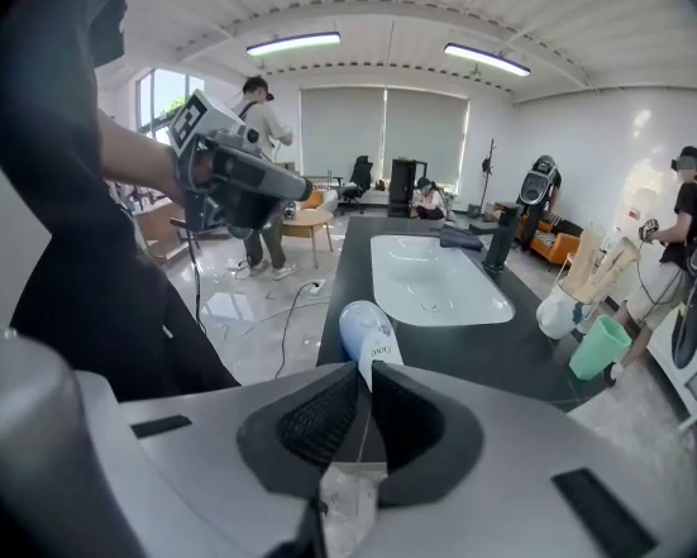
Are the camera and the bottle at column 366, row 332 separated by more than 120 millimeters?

yes

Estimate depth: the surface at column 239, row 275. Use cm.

178.1

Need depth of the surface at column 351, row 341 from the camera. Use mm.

233

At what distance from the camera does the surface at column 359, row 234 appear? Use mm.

625

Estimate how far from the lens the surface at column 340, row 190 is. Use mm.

3359

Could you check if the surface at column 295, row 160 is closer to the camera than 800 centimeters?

yes

